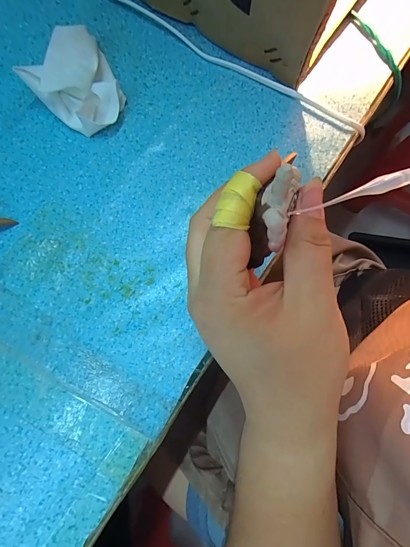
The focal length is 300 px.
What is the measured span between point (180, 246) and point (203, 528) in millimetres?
384

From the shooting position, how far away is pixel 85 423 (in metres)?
0.21

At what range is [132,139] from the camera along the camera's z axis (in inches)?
9.82

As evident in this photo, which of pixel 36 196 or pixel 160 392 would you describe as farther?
pixel 36 196

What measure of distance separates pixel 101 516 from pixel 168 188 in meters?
0.24

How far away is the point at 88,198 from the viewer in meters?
0.24

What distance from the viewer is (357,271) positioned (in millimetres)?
366

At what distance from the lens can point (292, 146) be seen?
0.25 m

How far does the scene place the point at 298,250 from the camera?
131 mm

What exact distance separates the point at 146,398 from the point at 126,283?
85mm

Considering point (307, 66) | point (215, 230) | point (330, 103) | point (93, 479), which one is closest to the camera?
point (215, 230)

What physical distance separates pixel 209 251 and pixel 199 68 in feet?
0.72

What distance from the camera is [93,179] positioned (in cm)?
24.3

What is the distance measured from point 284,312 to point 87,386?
0.525 ft

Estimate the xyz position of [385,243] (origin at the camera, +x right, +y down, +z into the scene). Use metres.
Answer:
(0.491, -0.081, 0.807)

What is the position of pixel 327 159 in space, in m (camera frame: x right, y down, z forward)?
(0.103, -0.095, 0.247)

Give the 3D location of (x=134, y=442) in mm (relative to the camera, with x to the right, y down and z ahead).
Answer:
(-49, 117, 205)

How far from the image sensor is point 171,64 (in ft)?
0.86

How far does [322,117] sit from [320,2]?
82 mm

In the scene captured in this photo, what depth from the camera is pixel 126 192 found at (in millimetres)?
241

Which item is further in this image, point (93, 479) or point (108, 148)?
point (108, 148)

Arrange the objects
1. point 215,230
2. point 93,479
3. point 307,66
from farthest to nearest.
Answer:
point 307,66 → point 93,479 → point 215,230

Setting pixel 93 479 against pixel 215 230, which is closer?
pixel 215 230
